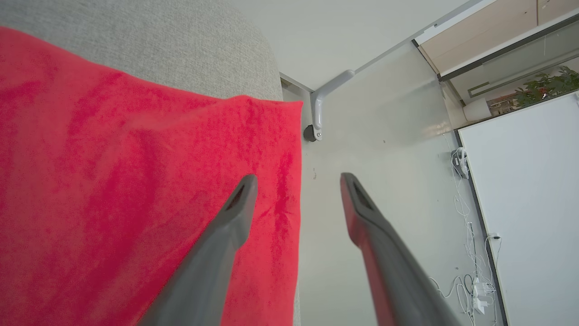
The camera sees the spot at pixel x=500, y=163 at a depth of 2.40 m.
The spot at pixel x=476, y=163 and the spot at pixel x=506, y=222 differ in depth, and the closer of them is the spot at pixel x=506, y=222.
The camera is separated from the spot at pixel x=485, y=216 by 2.37 m.
